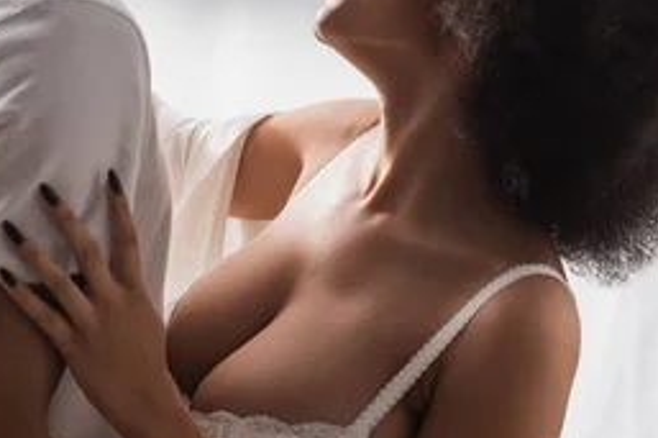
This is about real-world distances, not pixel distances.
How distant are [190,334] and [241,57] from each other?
98 cm

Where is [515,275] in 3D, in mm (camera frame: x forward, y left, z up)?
(1714, -181, -54)

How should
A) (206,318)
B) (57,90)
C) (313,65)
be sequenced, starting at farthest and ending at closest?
(313,65) → (206,318) → (57,90)

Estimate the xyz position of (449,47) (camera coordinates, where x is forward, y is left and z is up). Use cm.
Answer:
(182, -13, 18)

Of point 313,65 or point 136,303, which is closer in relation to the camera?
point 136,303

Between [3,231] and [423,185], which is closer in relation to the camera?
[3,231]

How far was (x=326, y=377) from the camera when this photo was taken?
165cm

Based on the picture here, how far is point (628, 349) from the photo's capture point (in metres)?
3.04

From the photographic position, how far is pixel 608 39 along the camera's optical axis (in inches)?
68.2

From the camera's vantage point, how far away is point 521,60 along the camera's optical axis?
69.8 inches

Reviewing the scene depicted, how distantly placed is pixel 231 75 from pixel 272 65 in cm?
8

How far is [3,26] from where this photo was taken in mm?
1274

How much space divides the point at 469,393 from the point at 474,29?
0.38 metres

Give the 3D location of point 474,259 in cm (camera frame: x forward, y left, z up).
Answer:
(174, -14, -4)

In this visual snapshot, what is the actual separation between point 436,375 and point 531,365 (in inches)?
3.5

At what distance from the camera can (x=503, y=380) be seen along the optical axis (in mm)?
1619

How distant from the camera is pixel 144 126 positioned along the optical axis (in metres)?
1.34

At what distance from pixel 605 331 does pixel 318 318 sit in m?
1.42

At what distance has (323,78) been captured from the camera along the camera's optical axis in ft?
9.01

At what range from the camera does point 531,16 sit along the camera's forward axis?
176 centimetres

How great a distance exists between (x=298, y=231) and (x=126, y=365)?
0.52m

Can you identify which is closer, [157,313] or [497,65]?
[157,313]

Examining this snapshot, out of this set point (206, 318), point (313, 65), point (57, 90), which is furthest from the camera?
point (313, 65)
